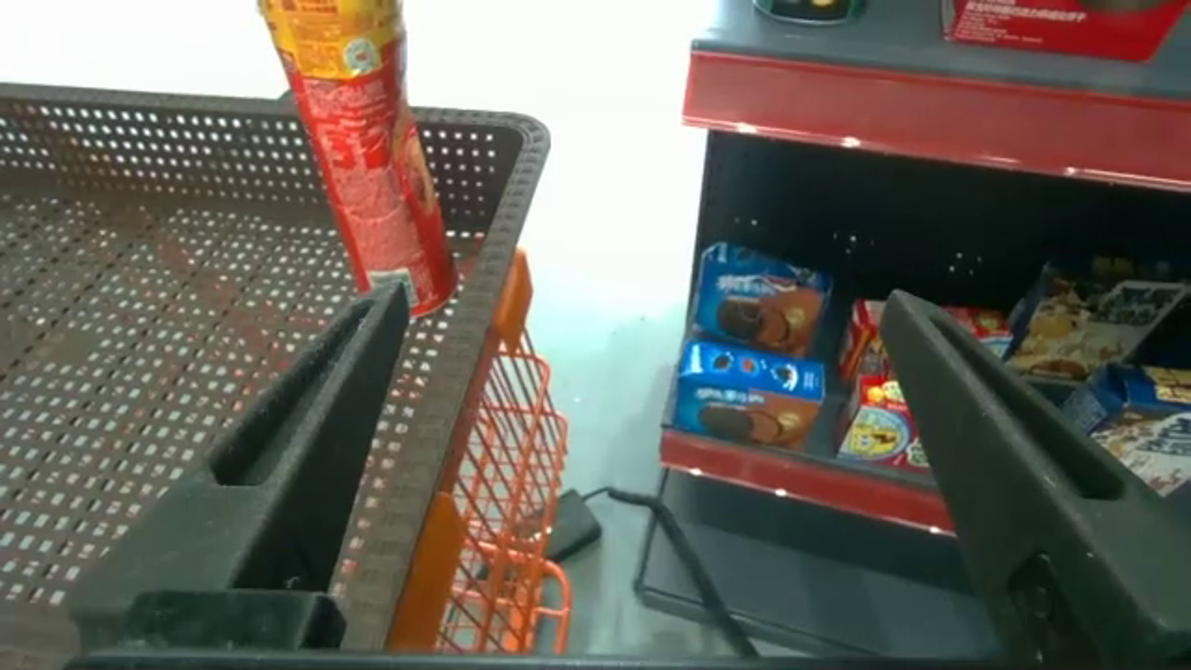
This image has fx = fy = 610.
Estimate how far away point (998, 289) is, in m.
0.66
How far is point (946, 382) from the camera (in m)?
0.10
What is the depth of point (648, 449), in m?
1.19
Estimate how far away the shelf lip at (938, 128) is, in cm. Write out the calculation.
Real size ~ 4.0 cm
Endpoints: (935, 158), (944, 77)
Size in pixels = sqrt((944 - 935)**2 + (158 - 77)**2) = 81 px
Depth = focal length * real size / size in pixels = 610 * 4.0 / 81 = 30.1 cm
